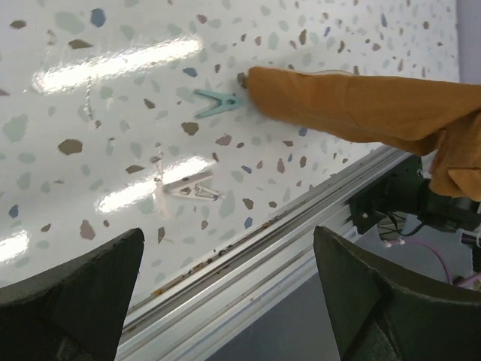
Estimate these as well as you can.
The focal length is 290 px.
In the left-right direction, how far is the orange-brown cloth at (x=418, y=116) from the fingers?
14.2 cm right

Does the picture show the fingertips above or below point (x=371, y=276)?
above

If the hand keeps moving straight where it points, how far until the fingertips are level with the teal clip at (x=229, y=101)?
21.6 cm

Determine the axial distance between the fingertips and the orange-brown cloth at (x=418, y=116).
10.5 cm

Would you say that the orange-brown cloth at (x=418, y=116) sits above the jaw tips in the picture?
yes

